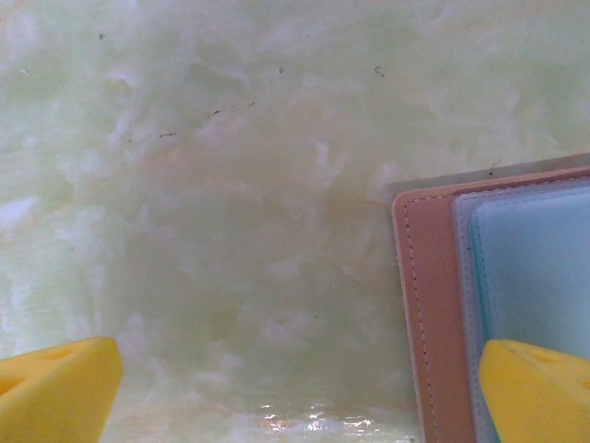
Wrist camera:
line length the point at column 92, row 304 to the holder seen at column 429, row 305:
4.2 inches
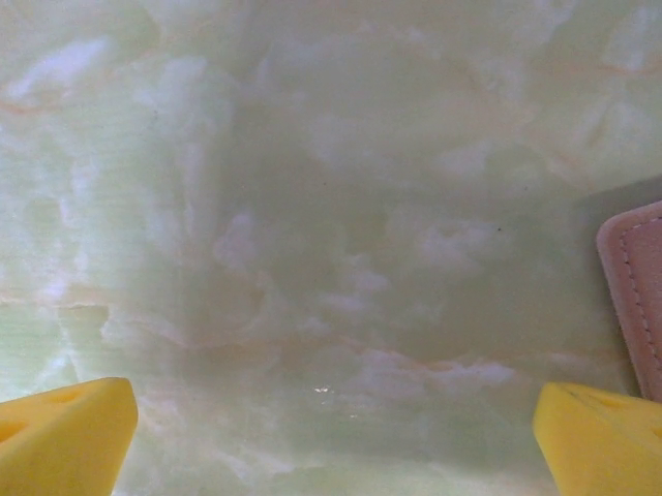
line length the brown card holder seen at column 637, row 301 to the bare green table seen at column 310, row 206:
2.9 inches
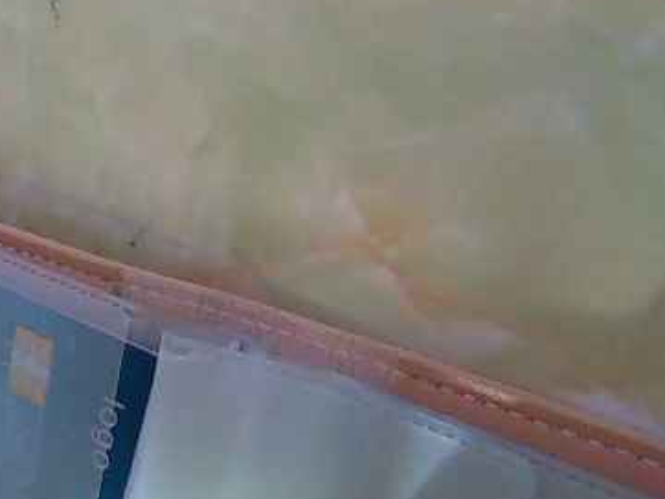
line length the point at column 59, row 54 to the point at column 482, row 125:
2.9 inches
